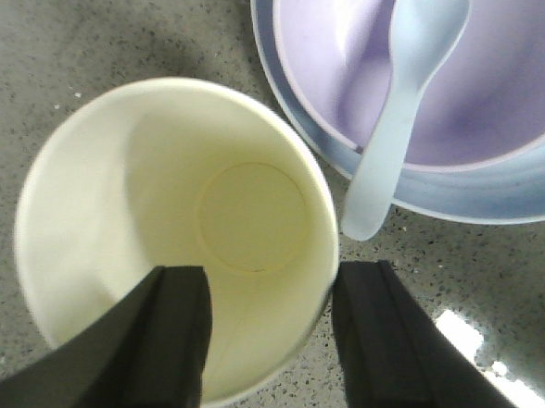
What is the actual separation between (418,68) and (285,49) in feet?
0.195

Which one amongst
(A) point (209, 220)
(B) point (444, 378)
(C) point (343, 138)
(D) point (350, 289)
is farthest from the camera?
(A) point (209, 220)

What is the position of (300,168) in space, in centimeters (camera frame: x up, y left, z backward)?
(1.0, -0.8, -13.5)

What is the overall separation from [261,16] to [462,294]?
0.570 ft

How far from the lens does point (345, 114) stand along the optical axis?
0.211 m

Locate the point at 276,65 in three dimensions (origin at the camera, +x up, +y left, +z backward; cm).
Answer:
(6.3, -0.2, -20.5)

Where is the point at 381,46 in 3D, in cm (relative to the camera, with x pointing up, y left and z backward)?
(7.9, -5.5, -22.8)

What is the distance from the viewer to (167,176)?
18.7 cm

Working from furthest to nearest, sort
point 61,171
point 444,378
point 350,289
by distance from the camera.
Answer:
point 61,171 → point 350,289 → point 444,378

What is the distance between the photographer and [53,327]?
130 mm

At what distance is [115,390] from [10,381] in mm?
15

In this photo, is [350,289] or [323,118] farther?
[323,118]

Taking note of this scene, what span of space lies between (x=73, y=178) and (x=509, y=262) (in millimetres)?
213

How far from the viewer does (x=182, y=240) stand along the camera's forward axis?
0.660ft

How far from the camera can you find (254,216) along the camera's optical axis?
0.699ft

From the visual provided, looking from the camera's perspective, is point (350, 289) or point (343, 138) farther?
point (343, 138)

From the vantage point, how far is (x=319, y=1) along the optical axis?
0.226 m

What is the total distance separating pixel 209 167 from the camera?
0.206 metres

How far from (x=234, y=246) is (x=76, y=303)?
8.0 centimetres

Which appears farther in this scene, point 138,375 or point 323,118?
point 323,118

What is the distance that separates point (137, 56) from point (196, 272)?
0.640 ft

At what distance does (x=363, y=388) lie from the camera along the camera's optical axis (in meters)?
0.078

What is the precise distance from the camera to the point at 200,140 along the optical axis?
174mm
